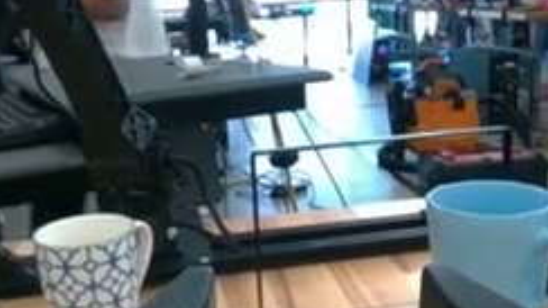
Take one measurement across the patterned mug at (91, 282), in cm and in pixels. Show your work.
True span ≈ 8.2 cm
Endpoints: (45, 292), (144, 272)
Apparent span = √((144 − 45)² + (292 − 272)²) = 101 px
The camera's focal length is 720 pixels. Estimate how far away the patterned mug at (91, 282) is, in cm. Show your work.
Distance from the camera = focal length × true span ÷ apparent span = 720 × 8.2 ÷ 101 = 58.5 cm
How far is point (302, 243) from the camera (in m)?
0.790
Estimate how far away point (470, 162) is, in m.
2.947
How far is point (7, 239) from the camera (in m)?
1.047
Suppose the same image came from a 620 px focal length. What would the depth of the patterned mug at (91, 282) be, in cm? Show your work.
Distance from the camera = focal length × true span ÷ apparent span = 620 × 8.2 ÷ 101 = 50.3 cm
